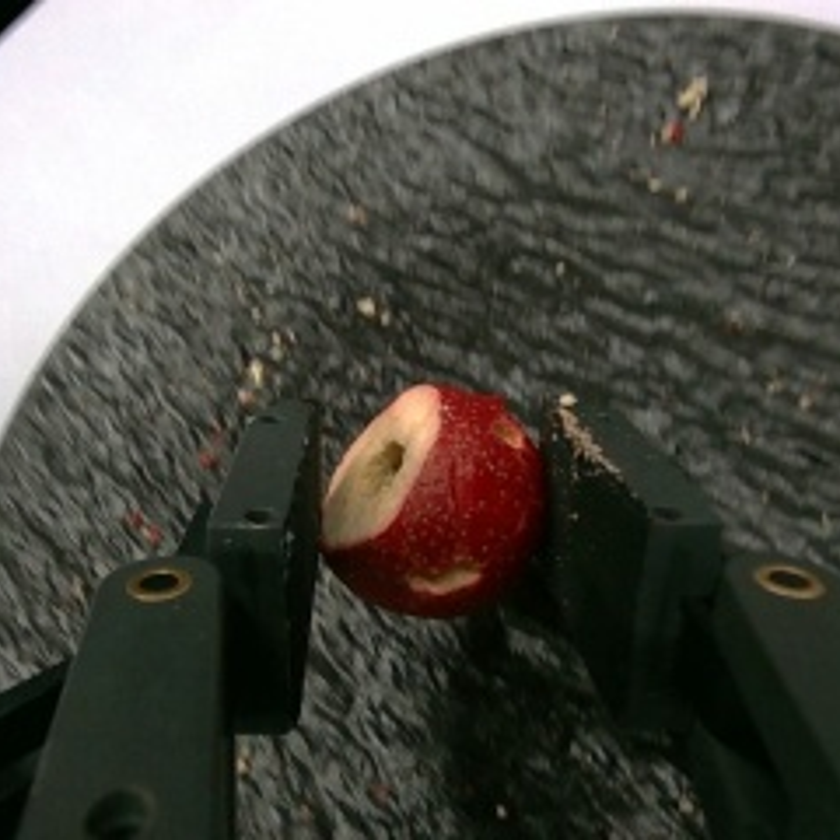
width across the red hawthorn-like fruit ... 26 millimeters
